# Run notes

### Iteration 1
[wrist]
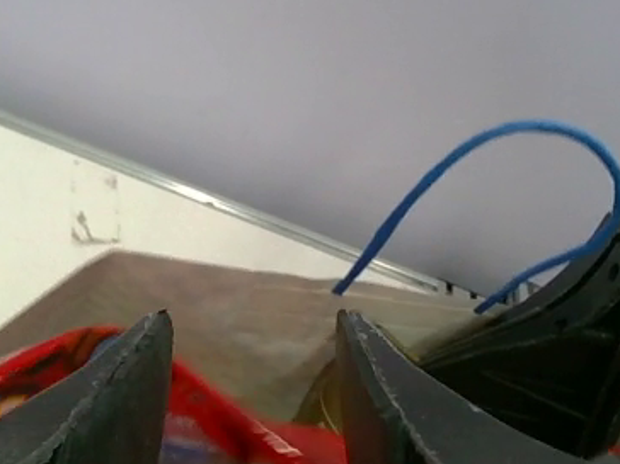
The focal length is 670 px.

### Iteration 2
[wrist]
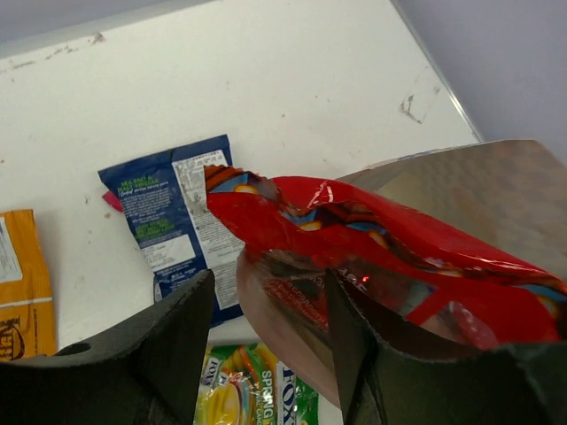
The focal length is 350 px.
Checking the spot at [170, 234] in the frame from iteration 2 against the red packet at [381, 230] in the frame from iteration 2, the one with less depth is the red packet at [381, 230] in the frame from iteration 2.
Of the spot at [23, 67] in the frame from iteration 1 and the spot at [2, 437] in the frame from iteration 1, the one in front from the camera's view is the spot at [2, 437] in the frame from iteration 1.

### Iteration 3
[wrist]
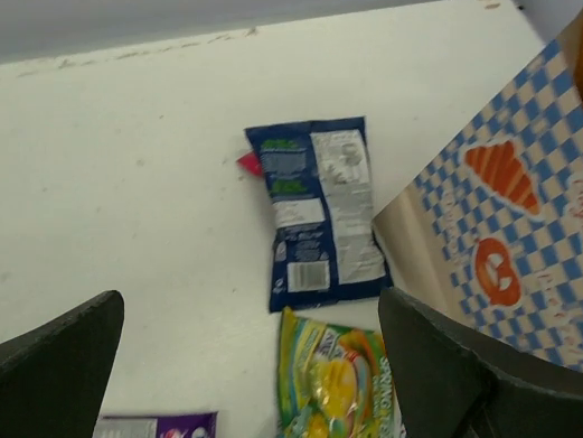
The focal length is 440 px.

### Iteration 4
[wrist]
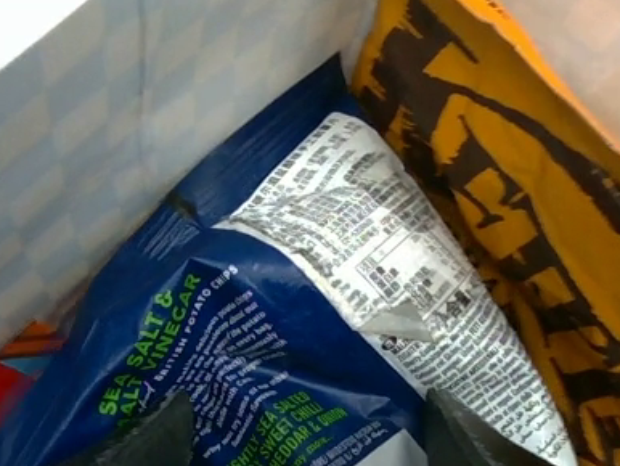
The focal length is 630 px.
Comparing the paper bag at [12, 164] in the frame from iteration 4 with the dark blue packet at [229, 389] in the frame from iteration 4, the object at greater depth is the dark blue packet.
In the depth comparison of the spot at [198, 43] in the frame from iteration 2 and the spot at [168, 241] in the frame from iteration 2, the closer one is the spot at [168, 241] in the frame from iteration 2.
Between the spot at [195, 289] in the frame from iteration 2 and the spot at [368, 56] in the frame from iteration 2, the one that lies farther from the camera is the spot at [368, 56] in the frame from iteration 2.
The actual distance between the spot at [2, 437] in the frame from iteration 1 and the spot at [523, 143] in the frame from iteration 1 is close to 62.7 cm.
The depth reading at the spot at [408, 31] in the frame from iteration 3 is 63.0 cm.
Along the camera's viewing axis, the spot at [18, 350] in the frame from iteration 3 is 8.9 cm out.
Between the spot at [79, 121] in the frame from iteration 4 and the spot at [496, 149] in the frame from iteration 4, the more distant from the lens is the spot at [496, 149] in the frame from iteration 4.
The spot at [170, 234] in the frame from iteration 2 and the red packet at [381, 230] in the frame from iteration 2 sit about 26.8 cm from each other.
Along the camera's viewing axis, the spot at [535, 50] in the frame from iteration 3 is 67.7 cm out.
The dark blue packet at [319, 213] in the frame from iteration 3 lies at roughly 43.6 cm from the camera.
